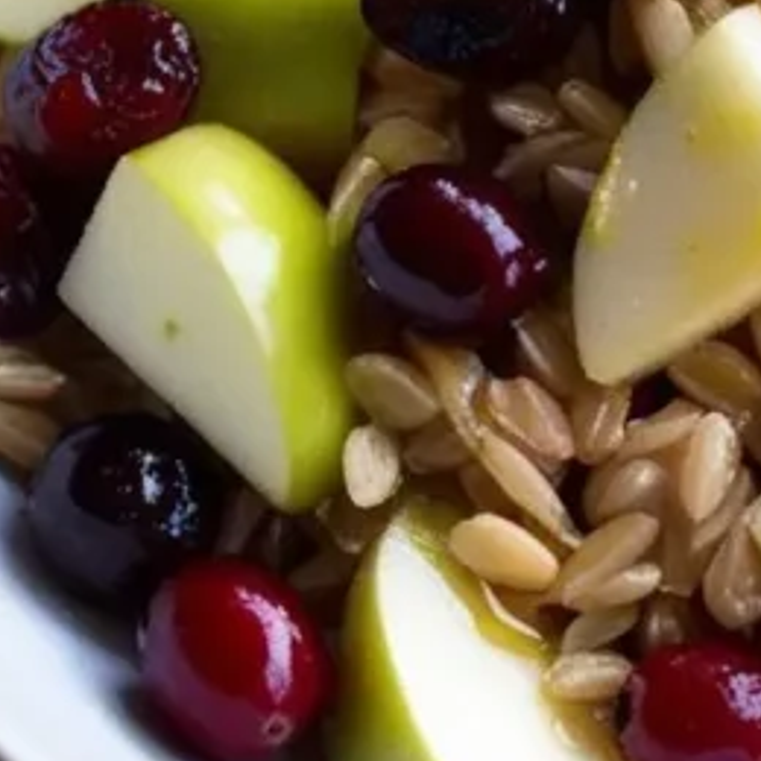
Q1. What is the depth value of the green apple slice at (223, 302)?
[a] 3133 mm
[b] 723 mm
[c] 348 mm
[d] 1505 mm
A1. [c]

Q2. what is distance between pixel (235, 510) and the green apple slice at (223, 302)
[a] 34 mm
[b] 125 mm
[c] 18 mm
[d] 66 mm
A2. [c]

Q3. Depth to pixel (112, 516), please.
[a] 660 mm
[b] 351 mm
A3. [b]

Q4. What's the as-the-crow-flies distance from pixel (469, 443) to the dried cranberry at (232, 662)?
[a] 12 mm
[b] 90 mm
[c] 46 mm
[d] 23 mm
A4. [d]

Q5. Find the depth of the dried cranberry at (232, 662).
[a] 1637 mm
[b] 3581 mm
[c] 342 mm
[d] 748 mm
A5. [c]

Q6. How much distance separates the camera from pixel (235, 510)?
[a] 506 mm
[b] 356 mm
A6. [b]

